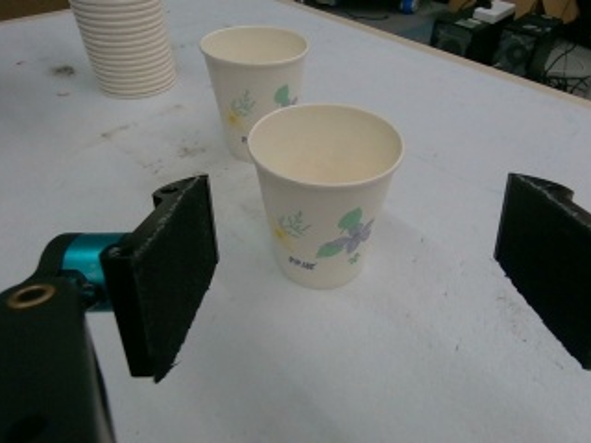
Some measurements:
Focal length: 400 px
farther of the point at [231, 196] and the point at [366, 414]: the point at [231, 196]
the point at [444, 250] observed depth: 9.6 in
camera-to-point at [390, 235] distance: 9.9 in
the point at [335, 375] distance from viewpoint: 7.3 in
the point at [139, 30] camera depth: 13.9 in
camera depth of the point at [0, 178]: 11.5 in
